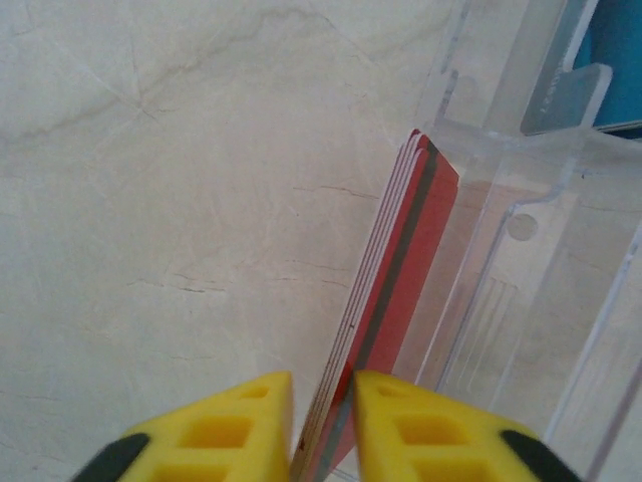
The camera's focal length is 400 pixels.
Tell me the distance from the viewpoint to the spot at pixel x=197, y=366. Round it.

15 cm.

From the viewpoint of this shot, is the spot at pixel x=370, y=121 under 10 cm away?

Nope.

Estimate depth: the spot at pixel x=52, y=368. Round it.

16 cm.

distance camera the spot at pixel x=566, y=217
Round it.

12 cm.

